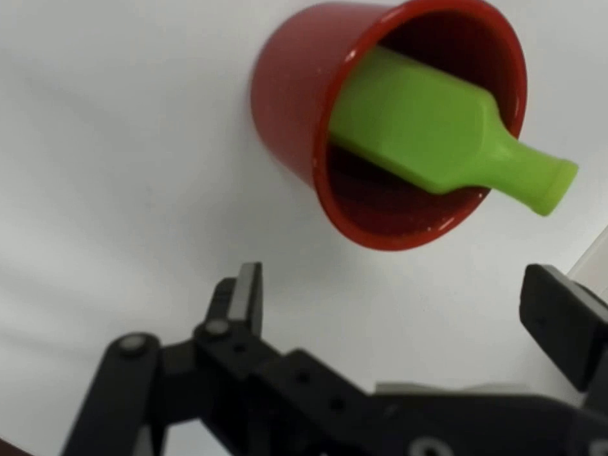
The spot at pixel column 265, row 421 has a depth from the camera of 9 centimetres.
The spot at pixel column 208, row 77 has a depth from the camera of 20 centimetres.
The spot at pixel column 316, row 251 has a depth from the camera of 27 centimetres.
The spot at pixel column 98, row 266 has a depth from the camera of 22 centimetres.
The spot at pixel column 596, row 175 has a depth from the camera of 35 centimetres.
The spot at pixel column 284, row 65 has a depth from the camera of 18 centimetres.
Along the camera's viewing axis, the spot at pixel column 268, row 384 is 9 centimetres out.
